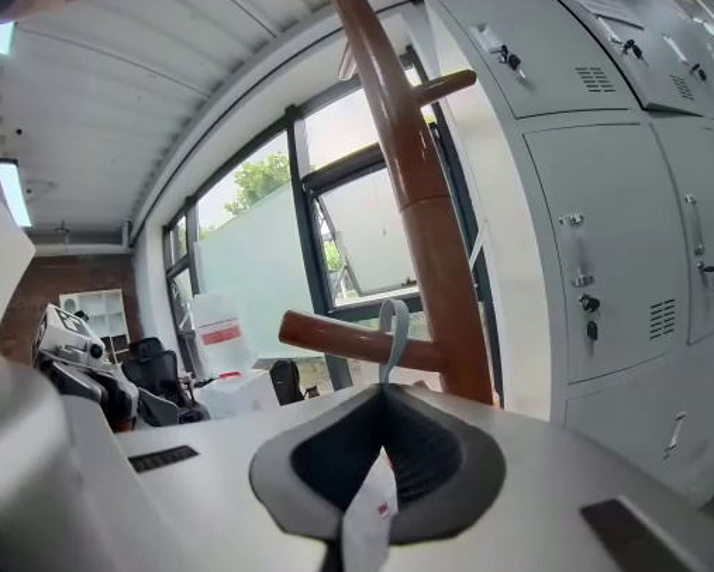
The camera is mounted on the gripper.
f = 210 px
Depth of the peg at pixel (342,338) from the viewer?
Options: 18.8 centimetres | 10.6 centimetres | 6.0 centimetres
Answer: 10.6 centimetres
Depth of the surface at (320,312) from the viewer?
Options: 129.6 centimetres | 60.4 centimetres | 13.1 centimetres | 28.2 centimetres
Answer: 129.6 centimetres
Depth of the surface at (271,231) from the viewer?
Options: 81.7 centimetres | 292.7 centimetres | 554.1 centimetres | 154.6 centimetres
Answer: 154.6 centimetres
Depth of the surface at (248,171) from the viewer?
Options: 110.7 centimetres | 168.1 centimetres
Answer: 168.1 centimetres
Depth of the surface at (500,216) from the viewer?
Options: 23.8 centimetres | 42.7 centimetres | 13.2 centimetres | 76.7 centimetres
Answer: 42.7 centimetres
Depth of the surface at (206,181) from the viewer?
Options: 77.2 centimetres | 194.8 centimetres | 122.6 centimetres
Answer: 194.8 centimetres
